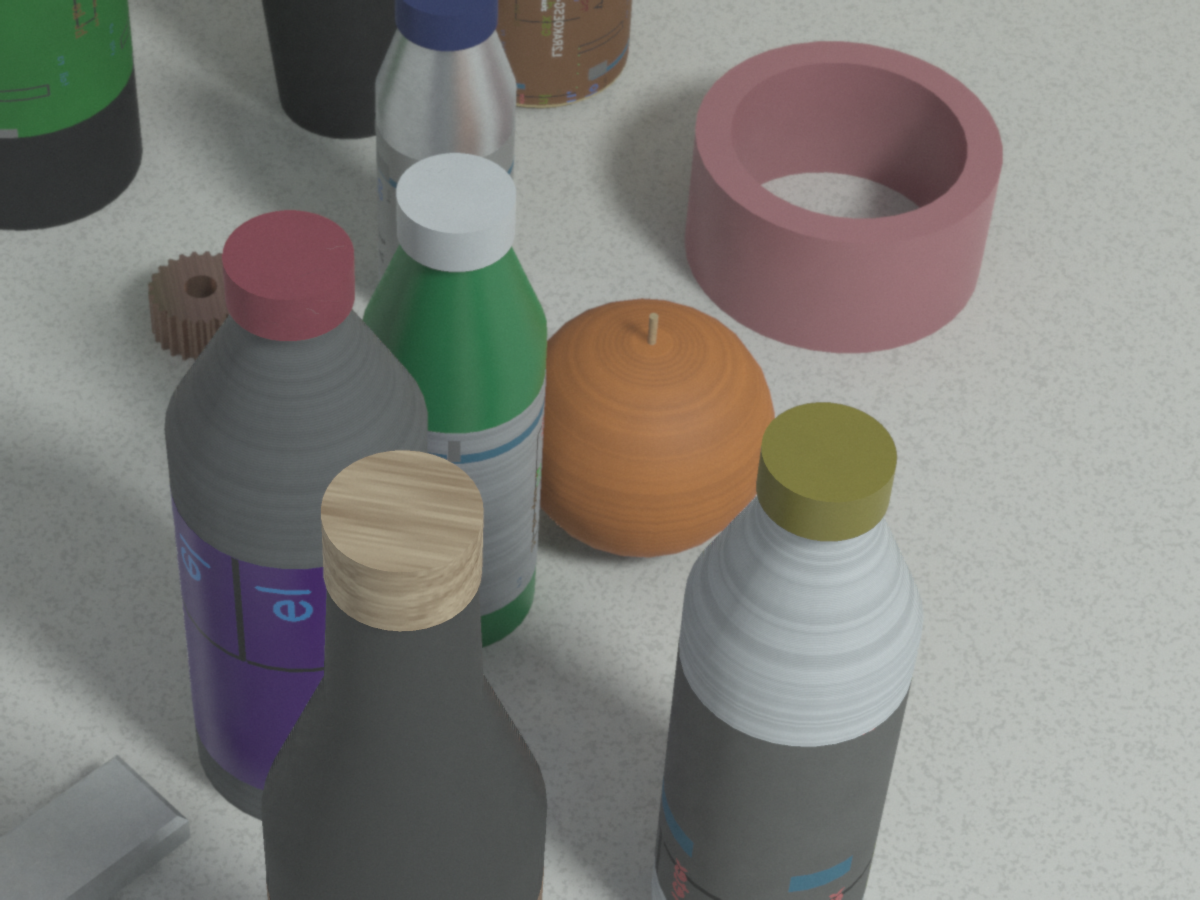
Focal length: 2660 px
**Question:** Work out how far the bottle at (x=269, y=481) is from the camera's viewpoint. No need to be exact.
**Answer:** 623 mm

**Question:** Camera-to-point at (x=573, y=103) range? No need to be exact.
**Answer:** 925 mm

**Question:** I want to know how far the gear at (x=187, y=303) is from the camera. No need to be exact.
**Answer:** 829 mm

**Question:** Answer this for the image: the point at (x=522, y=700) closer to the camera than the point at (x=138, y=0)? (Y/N)
**Answer:** Y

**Question:** Calculate the distance from the point at (x=138, y=0) to the gear at (x=187, y=303). No need to be exact.
**Answer:** 177 mm

